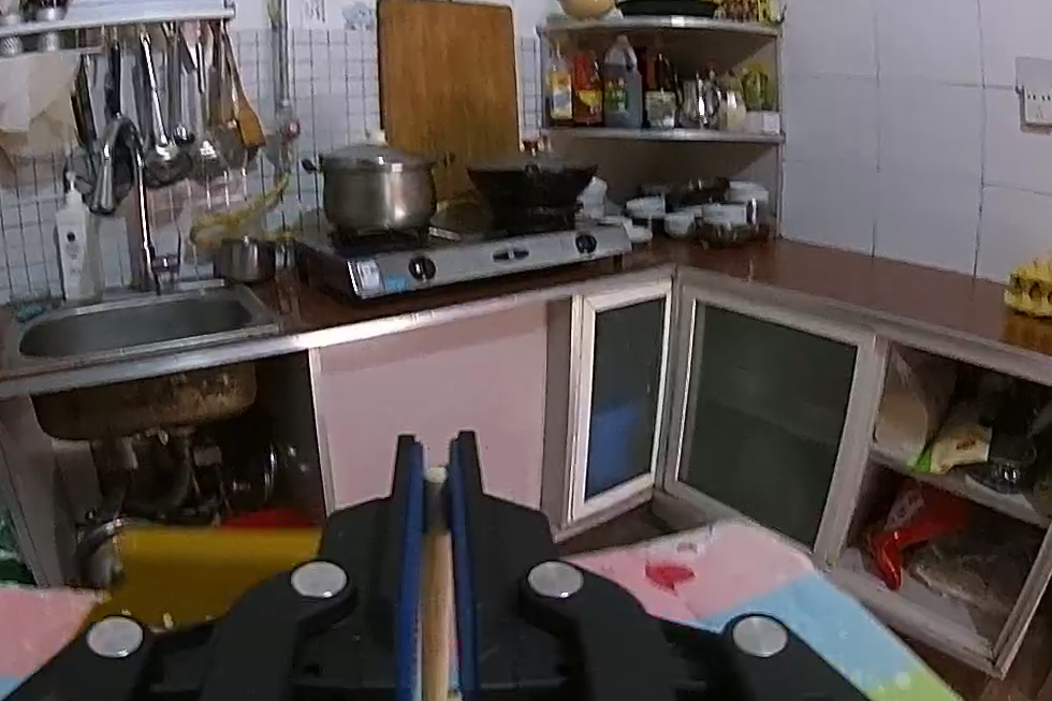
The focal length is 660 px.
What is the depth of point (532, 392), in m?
1.455
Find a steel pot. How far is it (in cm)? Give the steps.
Position in the image: (373, 187)
Endpoints: (322, 192), (434, 185)
Span in the image = √((434 − 322)² + (192 − 185)²) = 112 px
Actual span ≈ 23.5 cm
Distance from the camera = focal length × actual span / span in the image = 660 × 23.5 / 112 = 138.5 cm
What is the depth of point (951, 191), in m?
1.313
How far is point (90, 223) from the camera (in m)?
1.357
